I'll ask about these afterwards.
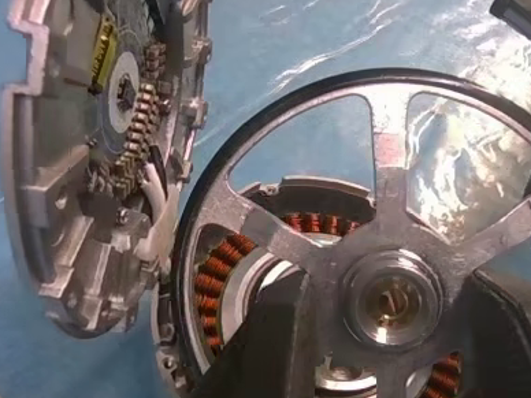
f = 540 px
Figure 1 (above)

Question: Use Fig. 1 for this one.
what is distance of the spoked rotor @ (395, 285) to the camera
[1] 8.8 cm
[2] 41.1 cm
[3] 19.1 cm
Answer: 1

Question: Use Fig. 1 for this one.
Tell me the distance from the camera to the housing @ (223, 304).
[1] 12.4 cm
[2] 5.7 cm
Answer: 1

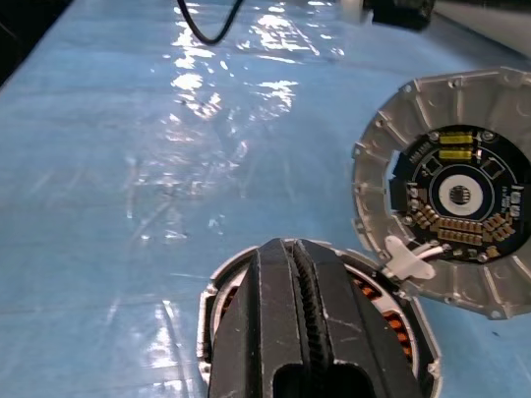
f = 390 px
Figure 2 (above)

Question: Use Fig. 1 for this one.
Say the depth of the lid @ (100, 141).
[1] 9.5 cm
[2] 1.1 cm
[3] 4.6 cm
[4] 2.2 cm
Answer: 1

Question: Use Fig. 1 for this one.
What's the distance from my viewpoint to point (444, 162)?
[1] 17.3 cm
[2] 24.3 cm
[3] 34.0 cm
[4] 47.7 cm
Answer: 2

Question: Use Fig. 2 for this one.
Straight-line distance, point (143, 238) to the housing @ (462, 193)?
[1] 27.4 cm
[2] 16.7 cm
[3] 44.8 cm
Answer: 2

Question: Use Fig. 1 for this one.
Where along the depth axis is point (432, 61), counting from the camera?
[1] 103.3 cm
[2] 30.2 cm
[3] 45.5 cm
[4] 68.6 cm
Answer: 2

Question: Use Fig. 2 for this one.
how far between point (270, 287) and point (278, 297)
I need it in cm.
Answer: 0.3 cm

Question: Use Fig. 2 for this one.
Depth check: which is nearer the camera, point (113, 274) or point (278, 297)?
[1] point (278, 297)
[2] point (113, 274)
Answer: 1

